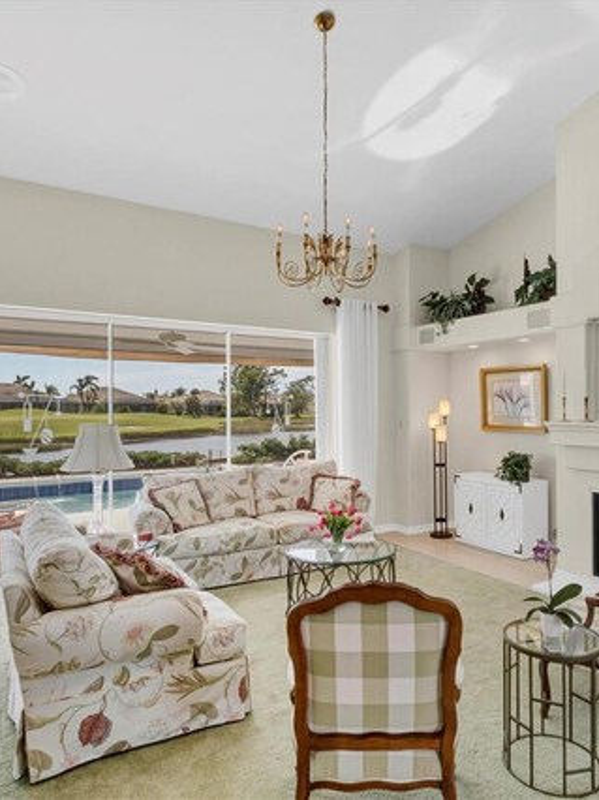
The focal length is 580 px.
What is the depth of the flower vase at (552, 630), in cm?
237.5
